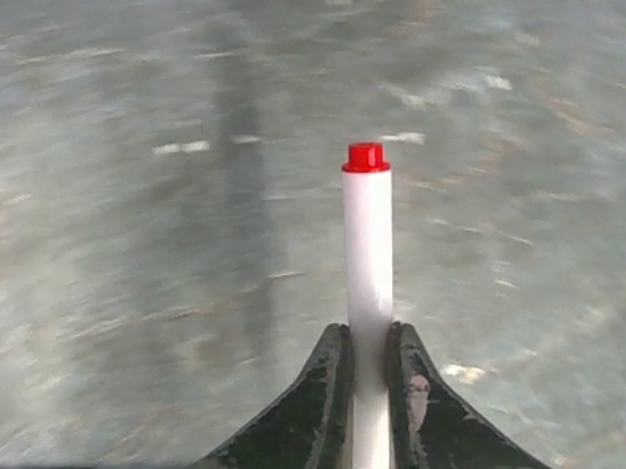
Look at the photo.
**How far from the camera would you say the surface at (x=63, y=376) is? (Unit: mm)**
192 mm

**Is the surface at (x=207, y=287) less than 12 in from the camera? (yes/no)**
yes

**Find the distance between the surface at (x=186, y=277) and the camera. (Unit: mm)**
194 mm

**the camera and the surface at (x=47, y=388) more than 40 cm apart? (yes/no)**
no

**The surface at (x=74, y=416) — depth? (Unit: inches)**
7.7 in

